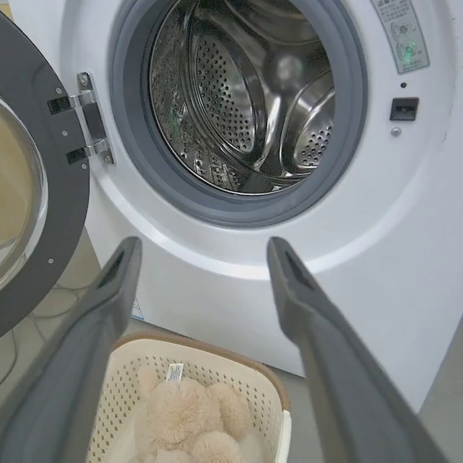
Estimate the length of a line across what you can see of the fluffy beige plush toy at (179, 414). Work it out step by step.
Real span ~ 16.3 cm
Edges: (140, 414), (249, 414)
Span in pixels = 249 - 140 = 109 px
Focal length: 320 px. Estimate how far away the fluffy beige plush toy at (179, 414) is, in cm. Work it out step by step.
Depth = focal length * real span / span in pixels = 320 * 16.3 / 109 = 47.9 cm
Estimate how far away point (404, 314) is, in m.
0.40
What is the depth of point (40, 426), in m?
0.06
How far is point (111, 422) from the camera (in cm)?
52.0
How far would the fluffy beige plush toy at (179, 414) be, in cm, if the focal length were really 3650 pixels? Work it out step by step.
Depth = focal length * real span / span in pixels = 3650 * 16.3 / 109 = 545.8 cm
